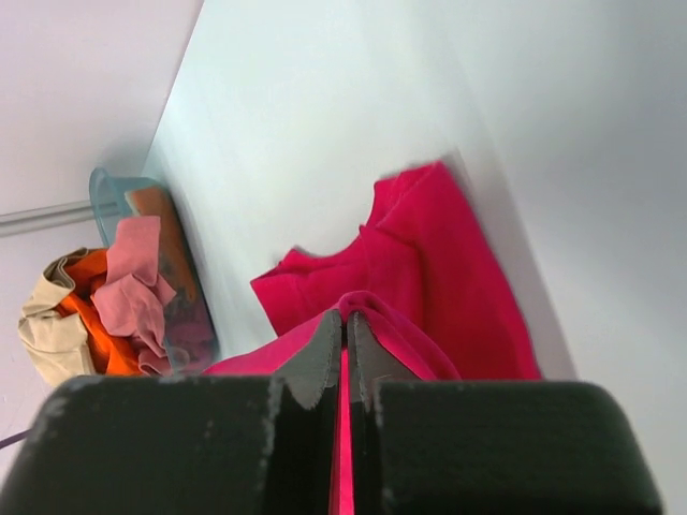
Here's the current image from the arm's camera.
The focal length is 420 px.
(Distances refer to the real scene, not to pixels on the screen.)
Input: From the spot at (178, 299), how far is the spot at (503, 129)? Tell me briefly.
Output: roughly 456 millimeters
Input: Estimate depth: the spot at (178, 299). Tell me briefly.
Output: The camera is 533 millimeters from the spot at (178, 299).
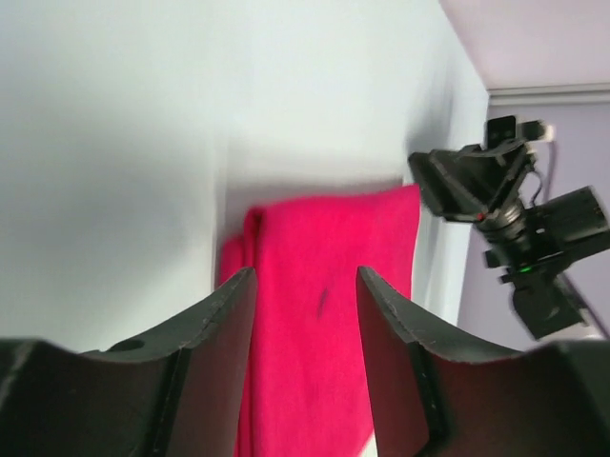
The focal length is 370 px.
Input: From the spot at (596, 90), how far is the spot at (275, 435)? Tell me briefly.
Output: roughly 751 millimeters
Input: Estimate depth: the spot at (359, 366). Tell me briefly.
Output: The camera is 279 millimeters from the spot at (359, 366).
